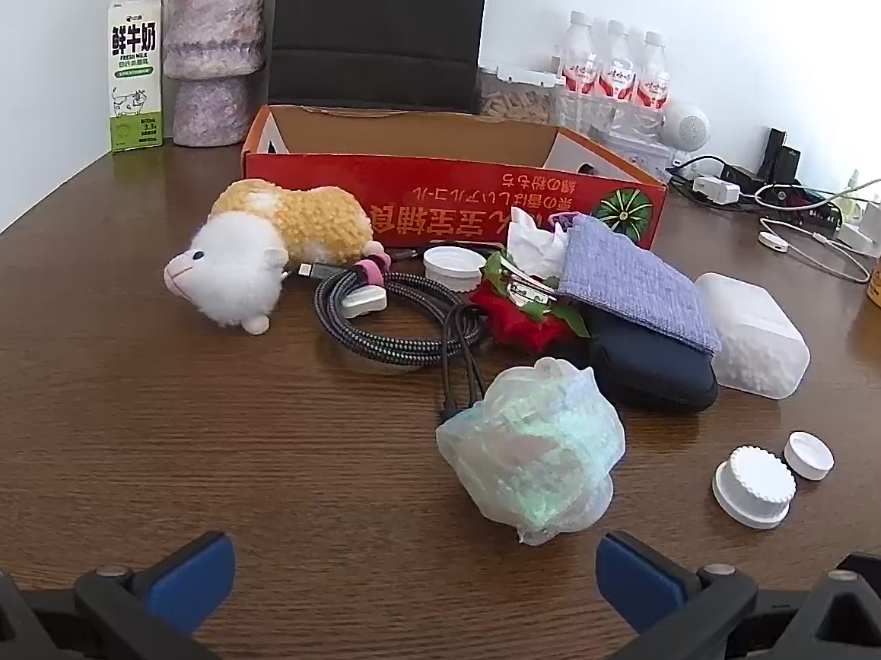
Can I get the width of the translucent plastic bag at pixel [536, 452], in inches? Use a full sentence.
The real width of the translucent plastic bag at pixel [536, 452] is roughly 2.3 in.
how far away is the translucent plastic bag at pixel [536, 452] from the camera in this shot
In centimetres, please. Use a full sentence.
From the lens, the translucent plastic bag at pixel [536, 452] is about 17.9 cm away.
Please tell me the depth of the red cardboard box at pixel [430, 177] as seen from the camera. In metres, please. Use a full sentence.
Looking through the camera, the red cardboard box at pixel [430, 177] is about 0.375 m away.
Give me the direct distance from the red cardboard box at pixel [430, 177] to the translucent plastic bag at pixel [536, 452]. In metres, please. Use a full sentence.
The distance separating the red cardboard box at pixel [430, 177] and the translucent plastic bag at pixel [536, 452] is roughly 0.261 m.
